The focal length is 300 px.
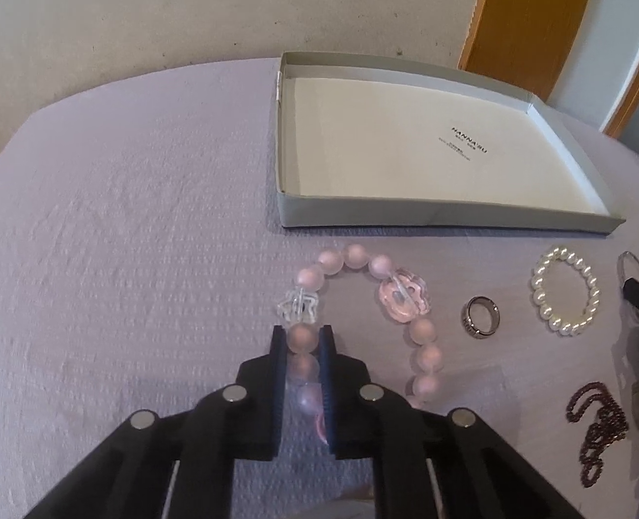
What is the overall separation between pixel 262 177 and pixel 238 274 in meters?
0.07

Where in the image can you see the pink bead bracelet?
[402, 305]

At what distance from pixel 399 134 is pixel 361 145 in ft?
0.12

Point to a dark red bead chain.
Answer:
(597, 428)

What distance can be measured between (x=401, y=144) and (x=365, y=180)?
0.171 ft

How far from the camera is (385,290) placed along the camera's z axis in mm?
145

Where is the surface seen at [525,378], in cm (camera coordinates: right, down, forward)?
(11.1, 6.2, 12.5)

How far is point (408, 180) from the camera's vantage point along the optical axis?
0.608 ft

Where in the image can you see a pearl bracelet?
(567, 295)

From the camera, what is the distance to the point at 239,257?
0.493 feet

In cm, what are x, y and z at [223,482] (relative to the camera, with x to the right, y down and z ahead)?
(-1.8, 4.3, 4.4)

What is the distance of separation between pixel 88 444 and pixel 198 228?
5.20 inches

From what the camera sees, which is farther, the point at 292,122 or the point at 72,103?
the point at 72,103

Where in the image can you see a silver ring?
(480, 317)

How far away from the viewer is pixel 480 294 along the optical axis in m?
0.15

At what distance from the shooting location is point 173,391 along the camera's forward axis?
0.11 metres

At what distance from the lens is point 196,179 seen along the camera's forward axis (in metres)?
0.18

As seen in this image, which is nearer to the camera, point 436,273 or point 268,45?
point 436,273

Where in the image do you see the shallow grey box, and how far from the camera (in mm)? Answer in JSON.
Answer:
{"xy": [442, 222], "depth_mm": 160}

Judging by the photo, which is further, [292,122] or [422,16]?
[422,16]

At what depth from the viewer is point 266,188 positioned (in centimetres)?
17.5

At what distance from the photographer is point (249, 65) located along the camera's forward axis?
26.9 centimetres
